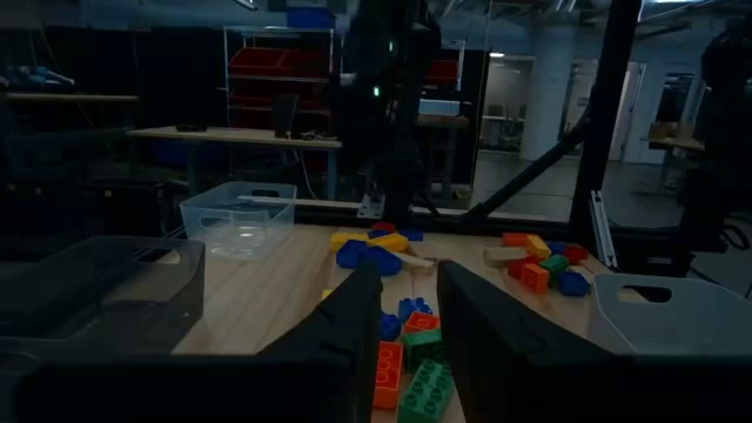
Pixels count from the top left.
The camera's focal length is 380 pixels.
Operator question: how far should I jog the arm left/right and up/down to center on the green brick at <424, 401>? -> right 1.1 inches, then down 7.5 inches
How far forward along the gripper's pointing direction does the green brick at <424, 401> sit relative to the gripper's fingertips? -> 5.6 inches
Along the gripper's pointing direction, would the orange brick at <390, 348> lie beyond a 20 inches advance? Reply YES or NO. -> NO
On the wrist camera, does the arm need to shift up or down to be pointed dead at the orange brick at <390, 348>? -> down
